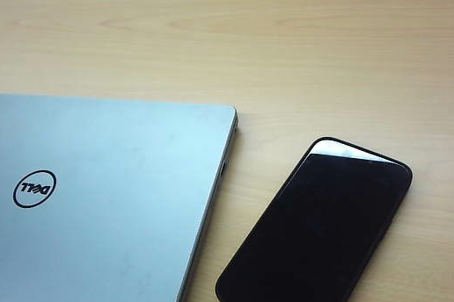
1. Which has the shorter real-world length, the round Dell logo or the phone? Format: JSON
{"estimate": "round Dell logo"}
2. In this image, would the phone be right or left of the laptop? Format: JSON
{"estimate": "right"}
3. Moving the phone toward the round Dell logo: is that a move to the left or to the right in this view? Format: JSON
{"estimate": "left"}
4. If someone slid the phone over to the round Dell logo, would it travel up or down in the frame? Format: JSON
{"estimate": "up"}
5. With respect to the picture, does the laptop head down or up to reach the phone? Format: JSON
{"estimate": "down"}
